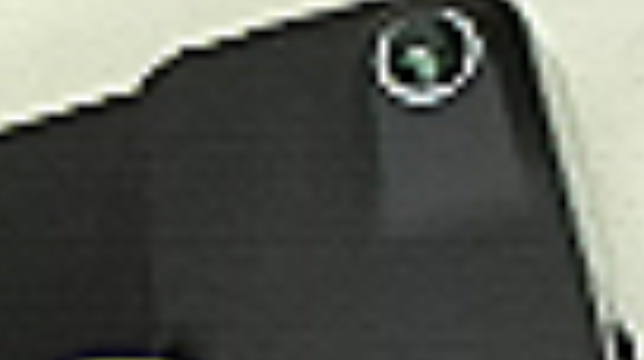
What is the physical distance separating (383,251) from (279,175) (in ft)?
0.25

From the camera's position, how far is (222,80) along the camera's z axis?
527 millimetres

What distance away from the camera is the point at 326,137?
1.630 feet

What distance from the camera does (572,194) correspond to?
461 mm

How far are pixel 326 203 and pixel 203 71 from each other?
0.397 feet

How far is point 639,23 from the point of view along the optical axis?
0.69m

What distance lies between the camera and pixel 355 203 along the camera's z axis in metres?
0.48

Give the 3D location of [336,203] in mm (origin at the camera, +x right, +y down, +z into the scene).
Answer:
(6, 14, 481)

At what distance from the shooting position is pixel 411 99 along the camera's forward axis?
19.25 inches

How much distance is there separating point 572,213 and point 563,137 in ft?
0.17

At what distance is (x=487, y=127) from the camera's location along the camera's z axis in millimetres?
476

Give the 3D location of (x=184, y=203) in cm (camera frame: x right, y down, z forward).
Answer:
(-8.1, 1.4, 50.1)

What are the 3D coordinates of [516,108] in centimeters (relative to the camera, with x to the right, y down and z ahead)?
(9.8, -3.5, 47.7)

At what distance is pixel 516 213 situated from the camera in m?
0.46

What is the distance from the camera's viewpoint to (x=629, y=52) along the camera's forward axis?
68.1 centimetres

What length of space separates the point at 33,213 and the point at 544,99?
0.34 m

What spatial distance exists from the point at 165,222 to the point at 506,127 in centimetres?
19.3
